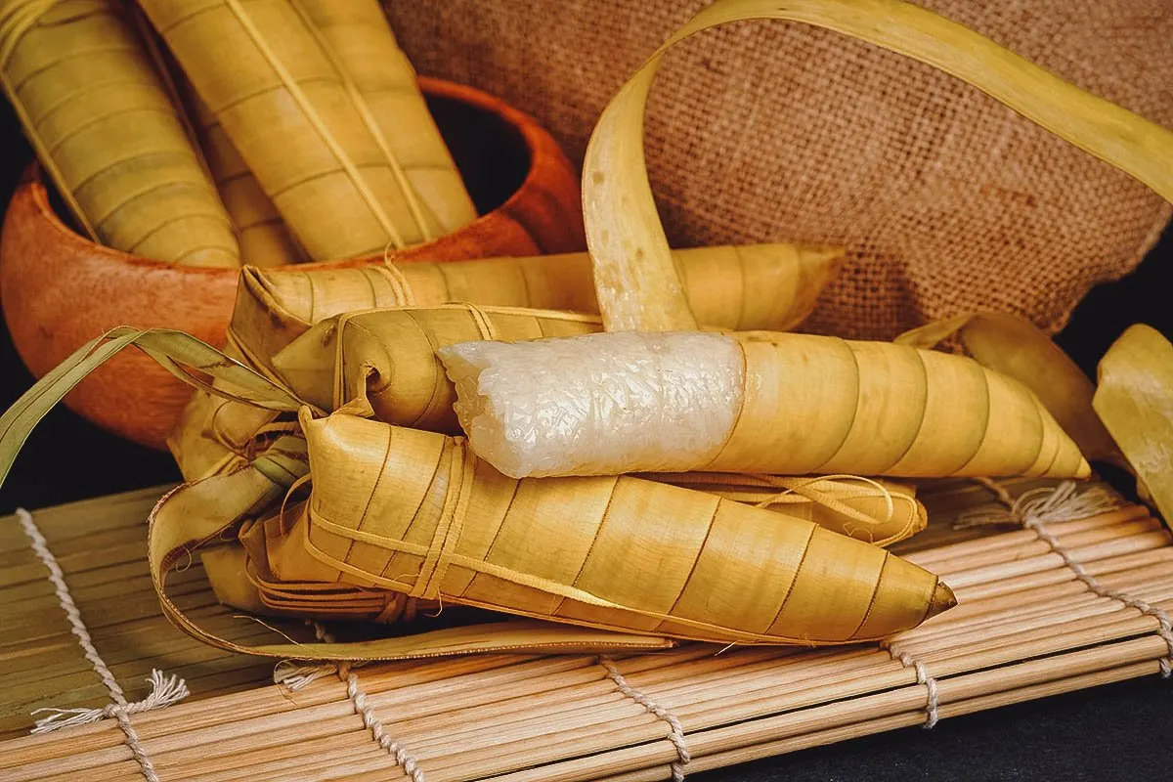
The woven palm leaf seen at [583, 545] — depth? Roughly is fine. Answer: Roughly 39 cm
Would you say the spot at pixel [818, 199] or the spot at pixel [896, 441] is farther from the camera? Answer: The spot at pixel [818, 199]
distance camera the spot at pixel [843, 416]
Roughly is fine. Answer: Roughly 42 cm
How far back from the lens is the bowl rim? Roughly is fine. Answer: Roughly 55 cm
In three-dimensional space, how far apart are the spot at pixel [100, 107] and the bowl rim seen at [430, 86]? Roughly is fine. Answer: Roughly 10 cm
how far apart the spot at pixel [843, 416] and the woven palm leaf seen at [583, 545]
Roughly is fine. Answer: Roughly 7 cm
